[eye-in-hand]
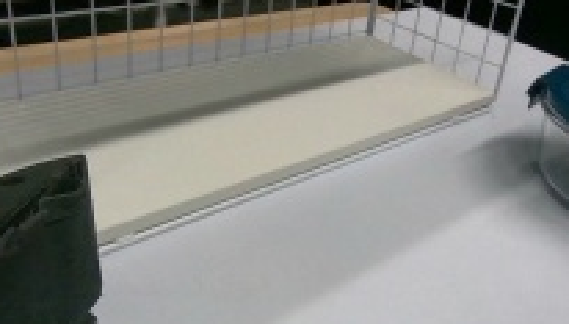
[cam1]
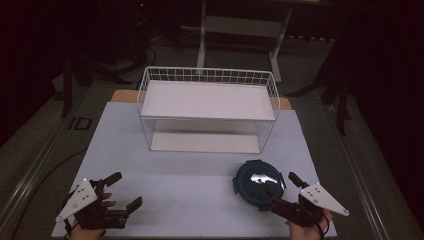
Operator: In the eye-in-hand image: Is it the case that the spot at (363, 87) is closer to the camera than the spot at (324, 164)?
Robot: No.
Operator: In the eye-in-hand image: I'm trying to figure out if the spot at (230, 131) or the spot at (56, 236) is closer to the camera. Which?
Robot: The spot at (56, 236).
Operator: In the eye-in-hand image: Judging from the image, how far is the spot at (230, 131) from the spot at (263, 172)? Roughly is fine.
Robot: 0.05 m.
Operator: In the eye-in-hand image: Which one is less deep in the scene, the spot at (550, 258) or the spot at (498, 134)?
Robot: The spot at (550, 258).
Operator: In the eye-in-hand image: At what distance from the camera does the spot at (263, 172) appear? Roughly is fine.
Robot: 0.36 m.
